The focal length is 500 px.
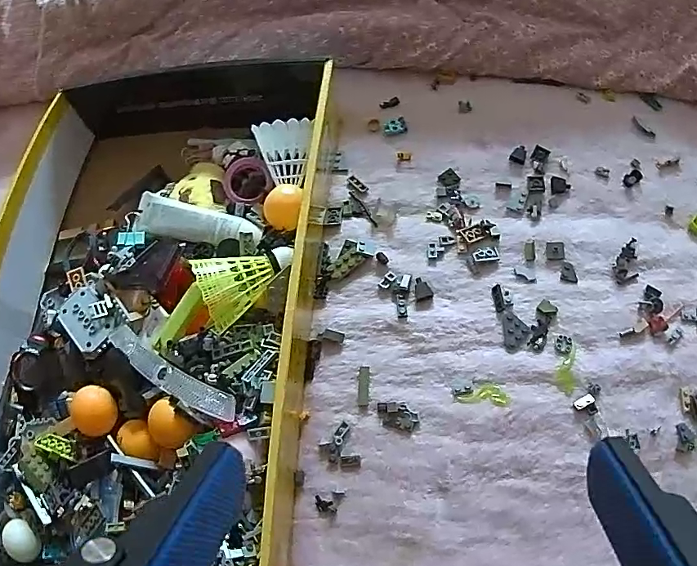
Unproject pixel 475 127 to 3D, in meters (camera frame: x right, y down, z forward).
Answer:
(0.120, -0.153, 0.466)

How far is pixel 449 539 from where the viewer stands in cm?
33.1

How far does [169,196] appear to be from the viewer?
1.414ft

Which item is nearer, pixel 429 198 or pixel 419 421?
pixel 419 421

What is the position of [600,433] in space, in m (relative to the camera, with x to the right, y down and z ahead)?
(0.191, 0.116, 0.340)

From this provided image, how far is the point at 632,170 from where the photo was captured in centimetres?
42.3

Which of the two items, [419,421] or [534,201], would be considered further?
[534,201]

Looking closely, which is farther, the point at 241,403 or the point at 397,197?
the point at 397,197

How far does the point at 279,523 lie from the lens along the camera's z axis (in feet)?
0.991

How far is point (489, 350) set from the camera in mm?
380

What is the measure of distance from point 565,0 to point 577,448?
1.437 feet

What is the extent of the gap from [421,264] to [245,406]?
187 mm

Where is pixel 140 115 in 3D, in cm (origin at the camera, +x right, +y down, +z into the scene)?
(-23.0, -18.1, 49.4)

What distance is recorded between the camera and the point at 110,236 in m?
0.455

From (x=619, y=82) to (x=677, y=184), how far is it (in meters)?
0.127

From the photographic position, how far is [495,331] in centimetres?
38.5

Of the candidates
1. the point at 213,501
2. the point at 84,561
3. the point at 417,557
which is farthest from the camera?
the point at 417,557

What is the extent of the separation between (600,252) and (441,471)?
23.1 cm

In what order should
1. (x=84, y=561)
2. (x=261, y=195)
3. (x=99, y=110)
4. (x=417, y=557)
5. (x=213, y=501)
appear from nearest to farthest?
(x=84, y=561)
(x=213, y=501)
(x=417, y=557)
(x=261, y=195)
(x=99, y=110)

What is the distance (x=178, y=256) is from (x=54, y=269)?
179mm

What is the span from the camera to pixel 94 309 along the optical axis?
1.254ft

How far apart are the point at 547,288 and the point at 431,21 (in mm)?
296

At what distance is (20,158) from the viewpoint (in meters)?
0.545
